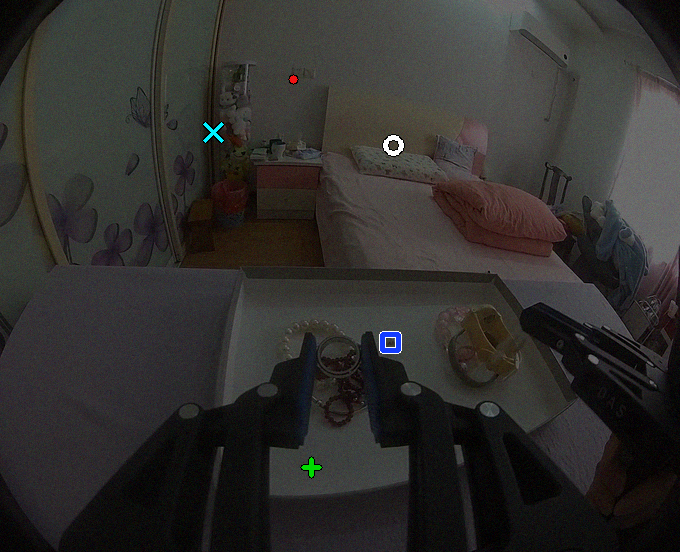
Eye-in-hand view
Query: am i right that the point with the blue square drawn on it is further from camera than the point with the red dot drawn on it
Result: no
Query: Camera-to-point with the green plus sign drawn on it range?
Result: 0.5 feet
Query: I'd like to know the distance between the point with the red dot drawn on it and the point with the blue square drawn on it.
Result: 6.7 feet
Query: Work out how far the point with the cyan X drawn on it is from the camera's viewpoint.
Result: 5.3 feet
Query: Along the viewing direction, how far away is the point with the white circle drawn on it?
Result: 6.2 feet
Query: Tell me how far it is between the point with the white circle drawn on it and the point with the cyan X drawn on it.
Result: 4.7 feet
